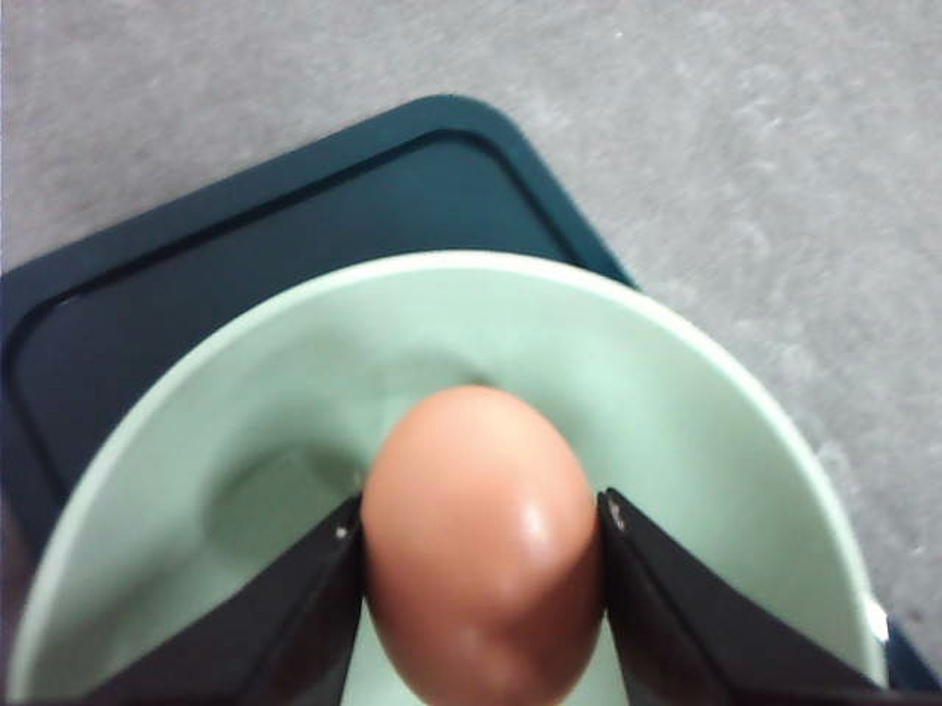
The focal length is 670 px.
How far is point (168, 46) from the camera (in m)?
0.214
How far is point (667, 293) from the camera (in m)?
0.209
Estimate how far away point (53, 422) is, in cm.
16.5
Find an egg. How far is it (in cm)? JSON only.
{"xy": [482, 543], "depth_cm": 10.1}
